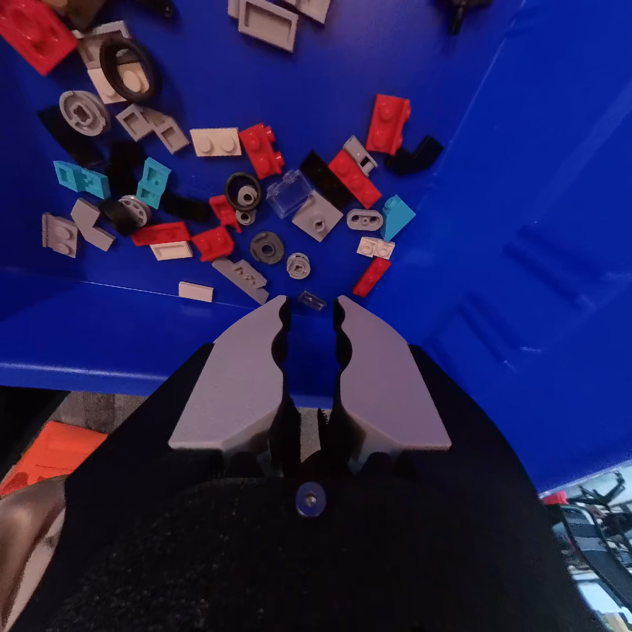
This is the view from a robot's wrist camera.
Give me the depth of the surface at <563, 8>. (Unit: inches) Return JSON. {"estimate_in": 2.7}
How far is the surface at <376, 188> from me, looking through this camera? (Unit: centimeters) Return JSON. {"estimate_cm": 10.6}
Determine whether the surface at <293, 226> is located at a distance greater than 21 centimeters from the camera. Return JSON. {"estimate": false}
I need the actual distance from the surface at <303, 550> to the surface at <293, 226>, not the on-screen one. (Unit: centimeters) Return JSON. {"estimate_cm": 10.9}
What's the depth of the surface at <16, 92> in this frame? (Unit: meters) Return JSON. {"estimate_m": 0.083}
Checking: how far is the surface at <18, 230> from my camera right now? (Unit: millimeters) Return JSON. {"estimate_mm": 110}
